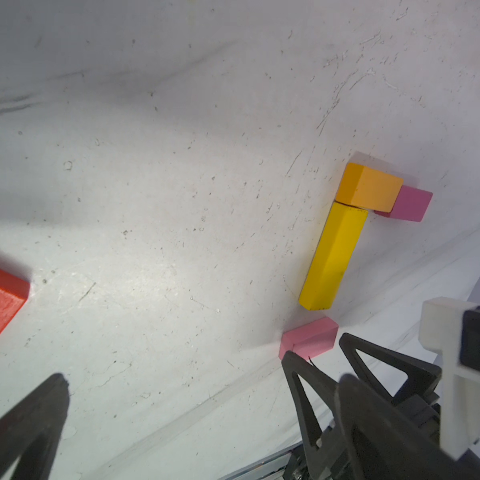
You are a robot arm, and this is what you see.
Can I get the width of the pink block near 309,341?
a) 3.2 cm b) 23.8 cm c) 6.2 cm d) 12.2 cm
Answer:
a
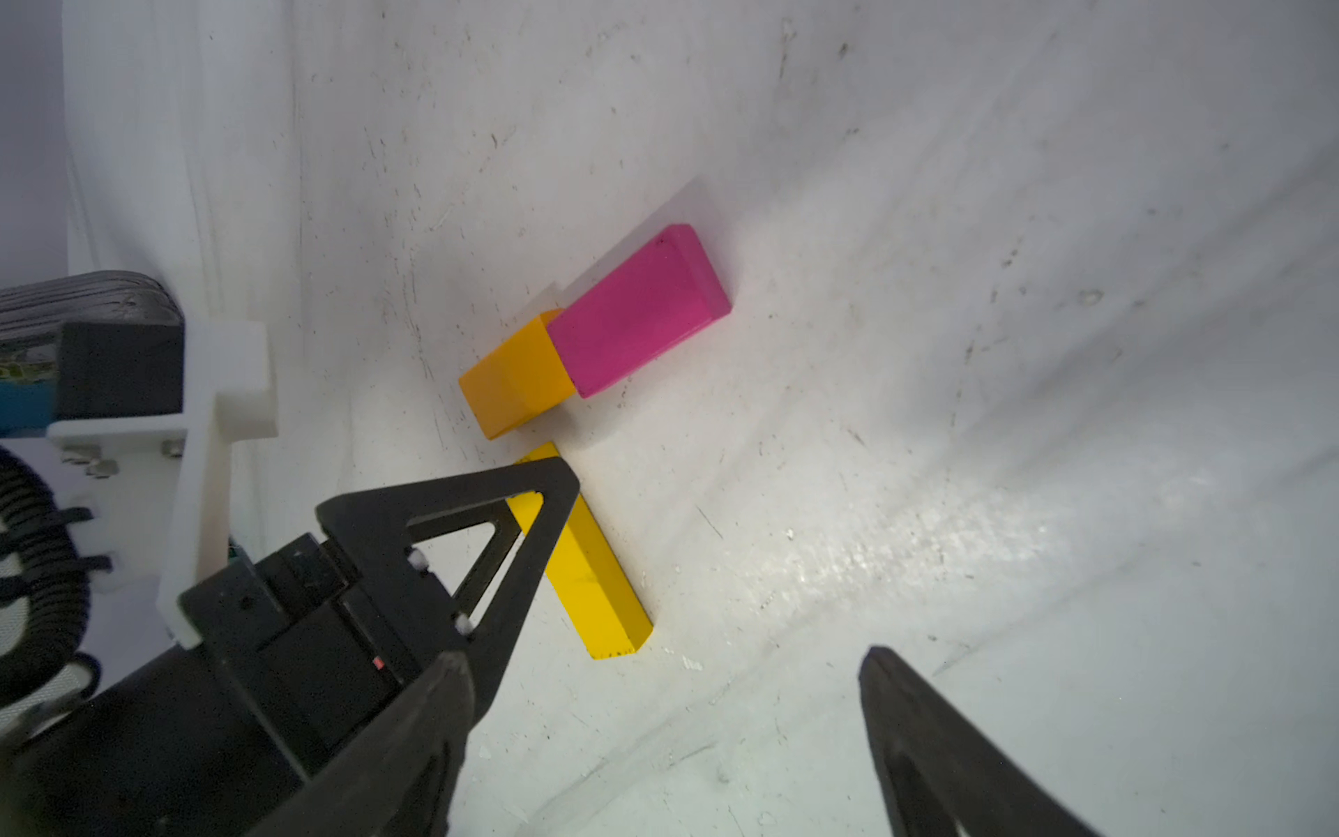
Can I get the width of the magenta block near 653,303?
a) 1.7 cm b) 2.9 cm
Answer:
b
